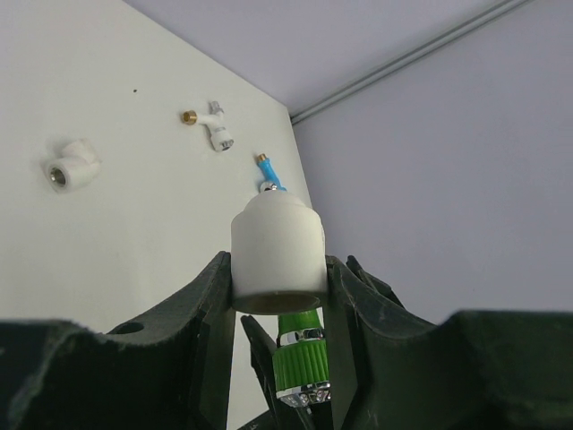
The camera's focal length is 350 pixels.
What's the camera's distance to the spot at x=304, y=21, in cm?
Roughly 71.9 cm from the viewpoint.
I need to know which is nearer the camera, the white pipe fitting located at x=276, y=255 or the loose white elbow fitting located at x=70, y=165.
The white pipe fitting, I think.
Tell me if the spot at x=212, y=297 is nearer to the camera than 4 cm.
nope
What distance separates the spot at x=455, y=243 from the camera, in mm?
The depth is 805 mm.
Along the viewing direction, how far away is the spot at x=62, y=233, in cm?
I'd estimate 38.0 cm.
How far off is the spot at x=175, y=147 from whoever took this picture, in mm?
About 574 mm.
